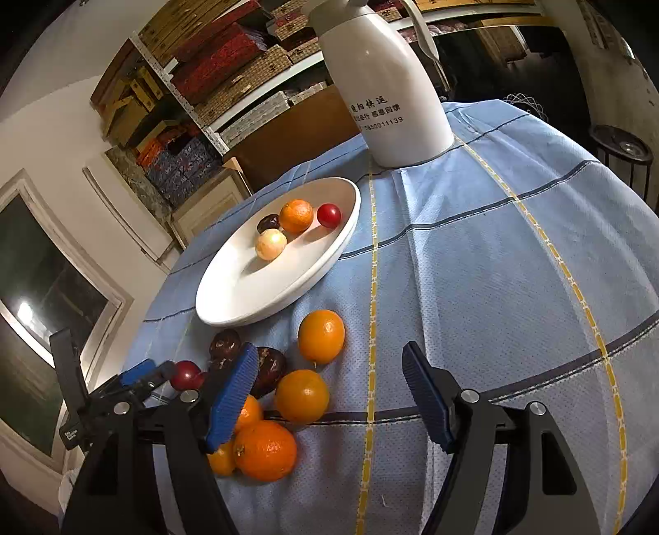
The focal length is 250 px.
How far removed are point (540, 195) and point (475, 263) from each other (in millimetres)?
110

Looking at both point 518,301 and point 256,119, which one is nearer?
point 518,301

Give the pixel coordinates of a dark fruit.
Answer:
[268,223]

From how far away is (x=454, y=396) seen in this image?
73 millimetres

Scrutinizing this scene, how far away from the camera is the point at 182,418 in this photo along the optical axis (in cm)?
6.0

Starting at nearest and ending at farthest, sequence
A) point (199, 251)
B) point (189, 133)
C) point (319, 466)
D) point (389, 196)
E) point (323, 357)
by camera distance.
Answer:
1. point (319, 466)
2. point (323, 357)
3. point (389, 196)
4. point (199, 251)
5. point (189, 133)

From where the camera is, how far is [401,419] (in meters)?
0.134

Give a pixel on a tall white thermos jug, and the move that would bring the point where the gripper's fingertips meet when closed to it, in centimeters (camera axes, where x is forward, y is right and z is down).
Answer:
(387, 91), offset (12.6, 7.2, -28.1)

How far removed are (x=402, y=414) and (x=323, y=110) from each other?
116.7cm

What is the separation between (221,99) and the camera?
89.9 cm

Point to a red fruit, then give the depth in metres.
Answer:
[328,215], 0.288 metres

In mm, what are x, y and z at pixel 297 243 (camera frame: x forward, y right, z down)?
(324, -44, -48)

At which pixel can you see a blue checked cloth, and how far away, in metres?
(494, 268), 0.163 metres

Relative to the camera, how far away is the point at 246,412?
16.5 cm

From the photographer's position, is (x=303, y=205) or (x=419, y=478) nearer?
(x=419, y=478)

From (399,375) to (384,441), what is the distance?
4.6 cm

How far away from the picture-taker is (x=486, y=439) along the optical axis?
2.02 inches

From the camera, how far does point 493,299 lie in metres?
0.149

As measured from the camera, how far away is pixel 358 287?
227 millimetres

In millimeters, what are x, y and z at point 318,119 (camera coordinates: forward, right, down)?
(975, -57, -724)

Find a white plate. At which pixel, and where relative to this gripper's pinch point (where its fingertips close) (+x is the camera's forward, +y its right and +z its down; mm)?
(231,305), offset (178, -129, -5)

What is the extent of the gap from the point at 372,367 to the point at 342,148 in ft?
1.703
